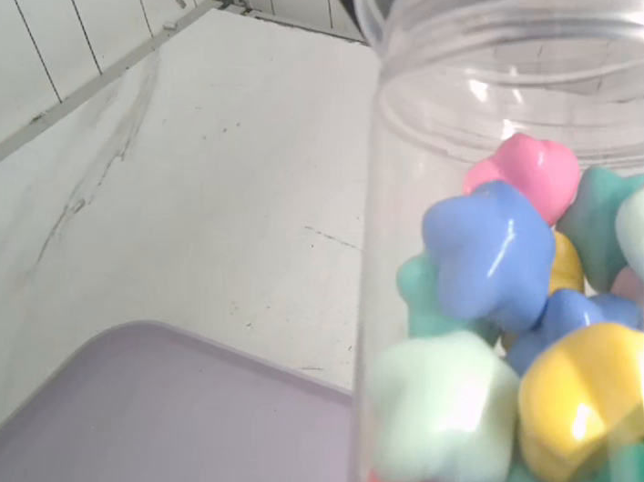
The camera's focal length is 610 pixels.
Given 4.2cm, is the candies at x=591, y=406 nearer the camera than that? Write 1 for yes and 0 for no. 0
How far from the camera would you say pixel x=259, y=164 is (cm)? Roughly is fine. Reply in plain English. Pixel x=259, y=164 is at a depth of 59cm.
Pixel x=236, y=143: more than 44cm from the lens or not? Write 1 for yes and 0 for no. 1
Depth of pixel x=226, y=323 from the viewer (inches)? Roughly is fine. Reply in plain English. From the viewpoint of this photo, pixel x=226, y=323 is 19in away.
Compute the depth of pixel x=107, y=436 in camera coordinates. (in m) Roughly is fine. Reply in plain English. From the viewpoint of this photo, pixel x=107, y=436 is 0.44m away.
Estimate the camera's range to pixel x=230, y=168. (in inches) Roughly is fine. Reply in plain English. The range from the camera to pixel x=230, y=168 is 23in.
